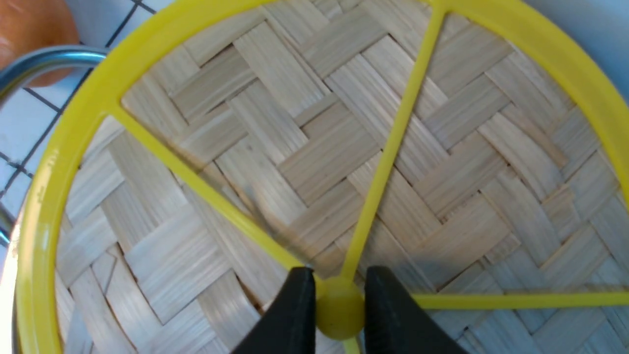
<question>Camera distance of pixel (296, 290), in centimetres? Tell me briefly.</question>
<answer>From the viewpoint of this photo, pixel (296, 290) is 10.0 cm away.</answer>
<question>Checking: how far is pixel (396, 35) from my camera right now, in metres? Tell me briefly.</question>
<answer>Pixel (396, 35) is at a depth of 0.139 m.</answer>
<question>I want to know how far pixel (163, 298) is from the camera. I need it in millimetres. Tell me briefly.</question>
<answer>The camera is separated from pixel (163, 298) by 133 mm.</answer>
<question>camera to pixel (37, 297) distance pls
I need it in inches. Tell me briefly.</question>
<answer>The camera sees pixel (37, 297) at a depth of 5.5 in.</answer>
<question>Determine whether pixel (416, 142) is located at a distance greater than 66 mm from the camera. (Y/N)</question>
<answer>Y</answer>
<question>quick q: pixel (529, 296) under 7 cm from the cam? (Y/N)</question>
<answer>N</answer>
